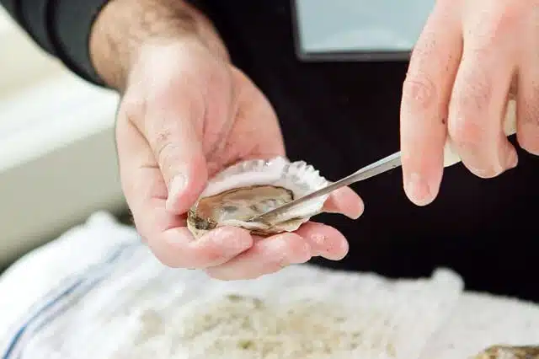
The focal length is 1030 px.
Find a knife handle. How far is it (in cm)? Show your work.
Location: (507, 130)
Opposite edges: (444, 161), (515, 114)
Size in the image = sqrt((515 - 444)^2 + (161 - 114)^2) = 85 px
Physical size: about 4.1 cm
Distance from the camera = focal length * physical size / size in the image = 1030 * 4.1 / 85 = 49.7 cm
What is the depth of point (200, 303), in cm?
64.8
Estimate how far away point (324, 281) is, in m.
0.681
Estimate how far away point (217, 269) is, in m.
0.564
